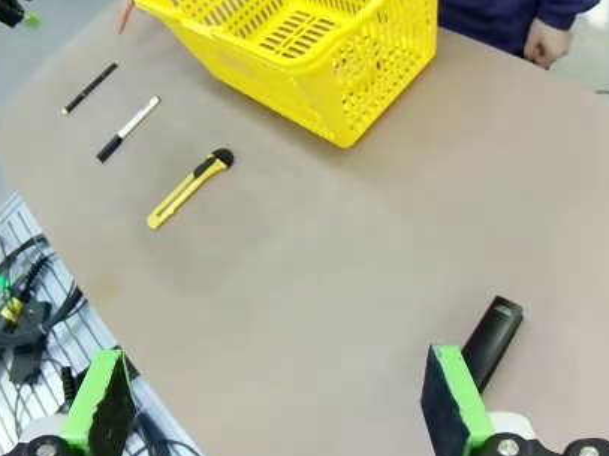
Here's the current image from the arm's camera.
**I need to know if the spot at x=608, y=293 is closer than 30 inches to the camera. Return JSON.**
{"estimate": true}

**When you look at this photo, can you tell me which of the two, the spot at x=304, y=435 or the spot at x=247, y=314, is positioned farther away from the camera that took it? Return JSON.**
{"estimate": "spot at x=247, y=314"}

**Is the spot at x=65, y=9 farther from the camera than the spot at x=382, y=370, or is it the other way around? Return JSON.**
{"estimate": "spot at x=65, y=9"}

